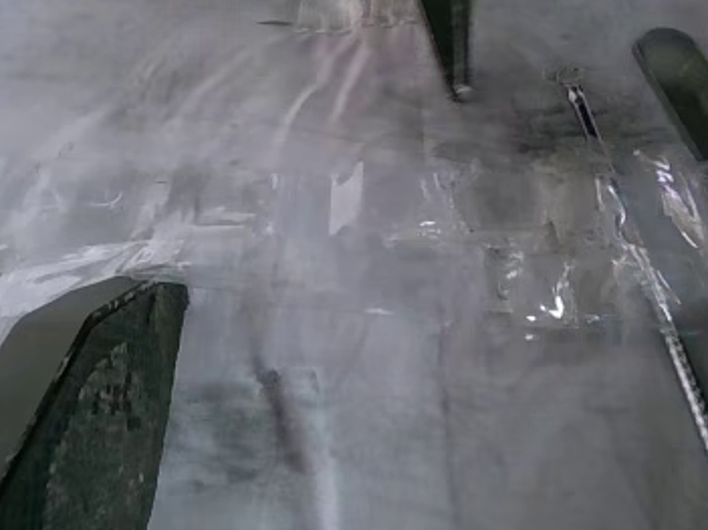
Distance of pixel (587, 325) from the lens (millimeters)? 102 millimeters
Depth estimate for pixel (515, 198), please. (in millimeters) 116 millimeters
For this image, is pixel (598, 47) less than 200 millimeters away from the camera? yes
So how far is pixel (598, 47) from pixel (684, 438) (millimeters)? 76 millimeters
quick check: pixel (646, 138) or pixel (684, 438) closer to cam? pixel (684, 438)
